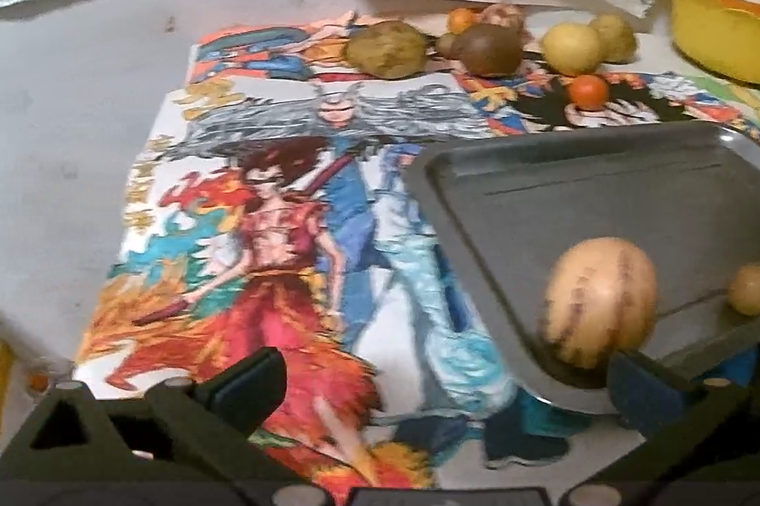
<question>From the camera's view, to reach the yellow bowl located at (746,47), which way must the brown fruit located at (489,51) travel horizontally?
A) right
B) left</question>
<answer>A)</answer>
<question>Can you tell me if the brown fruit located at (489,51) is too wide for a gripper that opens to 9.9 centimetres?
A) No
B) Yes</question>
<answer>A)</answer>
